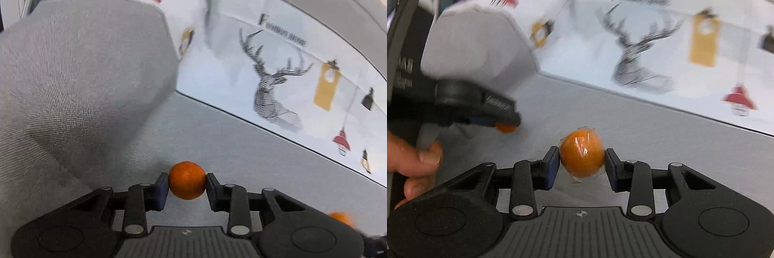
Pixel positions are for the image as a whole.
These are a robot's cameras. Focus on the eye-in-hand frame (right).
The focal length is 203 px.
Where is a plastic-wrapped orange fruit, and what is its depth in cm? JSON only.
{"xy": [582, 153], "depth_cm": 13.2}
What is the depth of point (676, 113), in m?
0.332
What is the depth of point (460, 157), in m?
0.278
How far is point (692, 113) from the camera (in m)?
0.328
